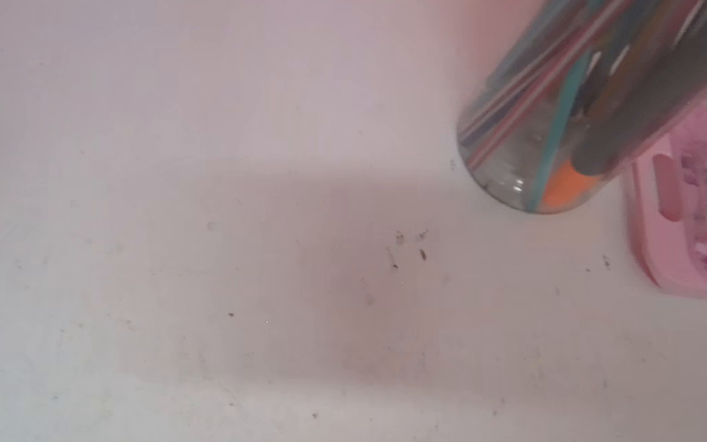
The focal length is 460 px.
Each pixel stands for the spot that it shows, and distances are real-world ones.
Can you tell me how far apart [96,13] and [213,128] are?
0.115 m

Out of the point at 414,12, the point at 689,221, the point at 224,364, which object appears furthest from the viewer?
the point at 414,12

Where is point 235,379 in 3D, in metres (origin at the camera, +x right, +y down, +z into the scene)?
(-0.058, 0.072, 0.210)

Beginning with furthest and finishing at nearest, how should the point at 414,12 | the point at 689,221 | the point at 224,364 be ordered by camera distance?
the point at 414,12 → the point at 689,221 → the point at 224,364

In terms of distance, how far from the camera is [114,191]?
0.244 meters

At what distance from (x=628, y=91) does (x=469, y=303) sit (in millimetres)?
108

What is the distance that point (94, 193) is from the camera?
24.2 cm

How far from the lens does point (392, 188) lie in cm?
26.5

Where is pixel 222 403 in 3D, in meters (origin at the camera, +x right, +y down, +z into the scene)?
(-0.063, 0.081, 0.204)

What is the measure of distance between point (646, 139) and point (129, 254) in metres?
0.252

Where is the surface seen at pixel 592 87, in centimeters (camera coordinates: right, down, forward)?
(9.5, -4.8, 20.2)

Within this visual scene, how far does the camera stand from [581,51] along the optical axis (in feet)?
0.639

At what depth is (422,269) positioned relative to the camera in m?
0.246

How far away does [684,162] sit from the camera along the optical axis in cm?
27.6

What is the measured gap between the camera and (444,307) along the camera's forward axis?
0.239 m

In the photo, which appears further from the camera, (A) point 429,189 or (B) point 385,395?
(A) point 429,189

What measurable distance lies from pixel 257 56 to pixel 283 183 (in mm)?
87

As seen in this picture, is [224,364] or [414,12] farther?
[414,12]

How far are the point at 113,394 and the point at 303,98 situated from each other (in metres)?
0.187

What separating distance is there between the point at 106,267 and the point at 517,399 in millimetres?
216

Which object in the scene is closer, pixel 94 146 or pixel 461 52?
pixel 94 146

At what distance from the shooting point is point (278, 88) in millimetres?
287

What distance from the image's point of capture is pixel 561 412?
222 mm
